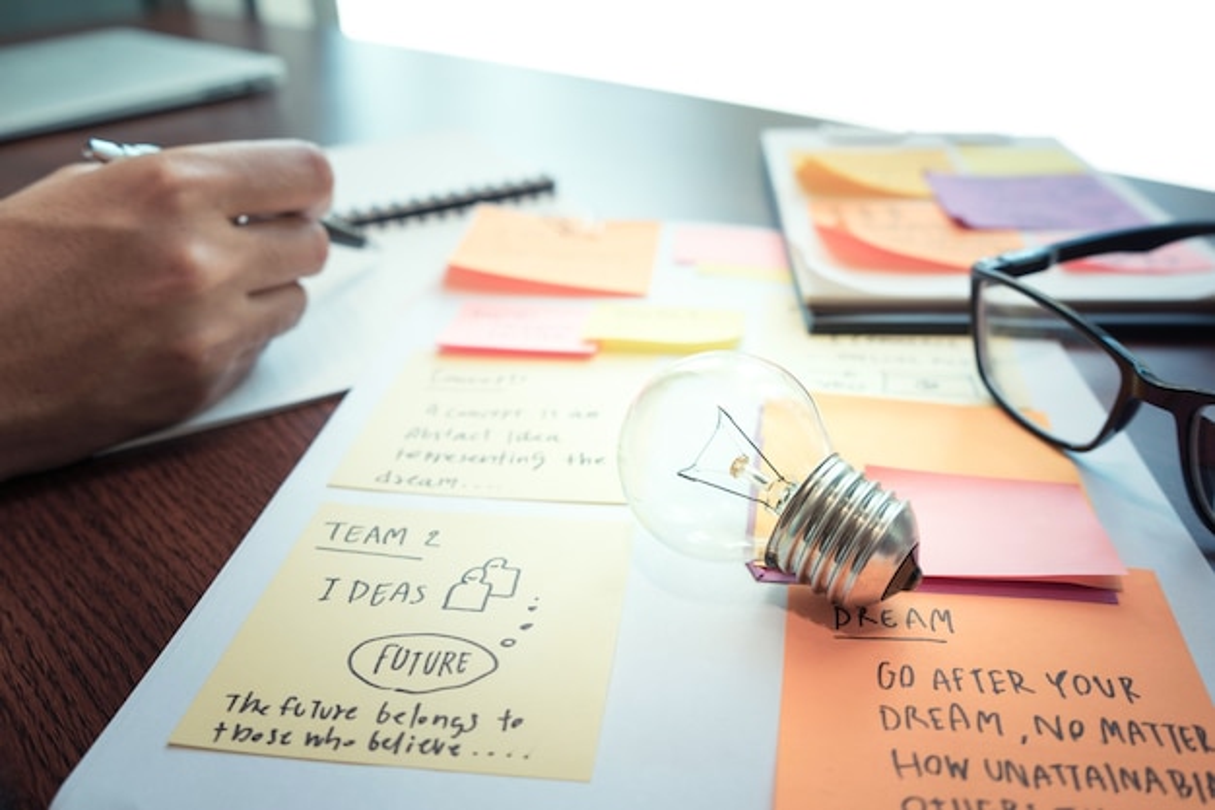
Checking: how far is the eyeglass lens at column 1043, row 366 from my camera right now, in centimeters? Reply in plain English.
Seen from the camera, the eyeglass lens at column 1043, row 366 lies at a depth of 36 centimeters.
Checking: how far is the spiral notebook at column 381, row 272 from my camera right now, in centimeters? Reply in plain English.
Seen from the camera, the spiral notebook at column 381, row 272 lies at a depth of 42 centimeters.
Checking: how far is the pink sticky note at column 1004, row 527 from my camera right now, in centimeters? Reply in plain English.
Seen from the camera, the pink sticky note at column 1004, row 527 lies at a depth of 30 centimeters.
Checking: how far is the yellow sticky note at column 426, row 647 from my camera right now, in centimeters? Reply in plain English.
Seen from the camera, the yellow sticky note at column 426, row 647 lies at a depth of 27 centimeters.
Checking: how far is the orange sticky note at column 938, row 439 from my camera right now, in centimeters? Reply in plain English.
Seen from the camera, the orange sticky note at column 938, row 439 lies at a depth of 33 centimeters.
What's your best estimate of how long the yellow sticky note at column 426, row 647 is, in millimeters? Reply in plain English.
From one end to the other, the yellow sticky note at column 426, row 647 is roughly 84 millimeters.
